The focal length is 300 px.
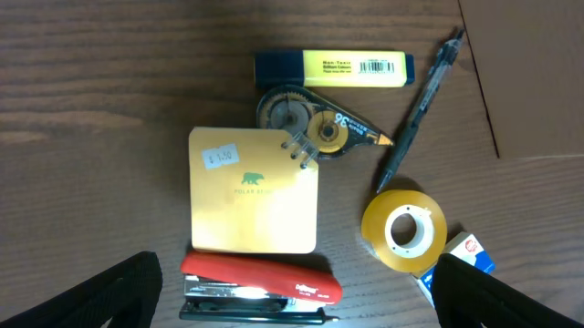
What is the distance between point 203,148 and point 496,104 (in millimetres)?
224

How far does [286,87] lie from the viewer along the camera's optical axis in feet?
0.662

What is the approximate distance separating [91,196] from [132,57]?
0.319 ft

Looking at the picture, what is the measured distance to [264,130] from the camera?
18.0 centimetres

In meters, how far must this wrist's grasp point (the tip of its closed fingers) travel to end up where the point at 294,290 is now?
0.101

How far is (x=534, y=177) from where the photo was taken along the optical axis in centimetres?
23.5

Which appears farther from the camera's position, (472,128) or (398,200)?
(472,128)

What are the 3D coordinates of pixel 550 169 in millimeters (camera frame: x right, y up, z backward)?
(207, -4, -237)

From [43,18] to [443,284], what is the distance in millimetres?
274

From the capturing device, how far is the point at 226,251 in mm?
190

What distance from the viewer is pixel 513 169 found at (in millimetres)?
233

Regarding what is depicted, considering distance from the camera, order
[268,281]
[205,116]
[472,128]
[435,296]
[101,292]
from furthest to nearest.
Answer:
1. [472,128]
2. [205,116]
3. [268,281]
4. [435,296]
5. [101,292]

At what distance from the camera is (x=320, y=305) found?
0.190 m

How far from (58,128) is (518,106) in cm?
33.7

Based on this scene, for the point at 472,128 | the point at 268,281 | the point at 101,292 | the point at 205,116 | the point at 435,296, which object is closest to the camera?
the point at 101,292

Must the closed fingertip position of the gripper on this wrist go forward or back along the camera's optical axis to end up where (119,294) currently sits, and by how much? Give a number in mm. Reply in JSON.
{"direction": "back", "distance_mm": 20}

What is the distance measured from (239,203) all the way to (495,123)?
206 mm

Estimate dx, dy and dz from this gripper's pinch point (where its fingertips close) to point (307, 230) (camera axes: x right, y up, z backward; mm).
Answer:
(9, -9, -96)

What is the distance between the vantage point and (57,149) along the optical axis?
0.192m

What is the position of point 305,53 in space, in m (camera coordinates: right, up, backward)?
(0.007, 0.076, -0.201)

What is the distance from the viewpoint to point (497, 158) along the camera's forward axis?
0.760ft

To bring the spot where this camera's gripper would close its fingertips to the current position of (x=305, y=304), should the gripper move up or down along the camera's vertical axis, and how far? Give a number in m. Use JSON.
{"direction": "down", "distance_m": 0.056}

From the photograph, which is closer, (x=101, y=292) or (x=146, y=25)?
(x=101, y=292)

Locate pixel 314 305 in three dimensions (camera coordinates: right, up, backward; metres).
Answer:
(0.012, -0.091, -0.189)

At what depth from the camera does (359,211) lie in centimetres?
21.5

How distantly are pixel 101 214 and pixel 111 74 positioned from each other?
0.095 meters
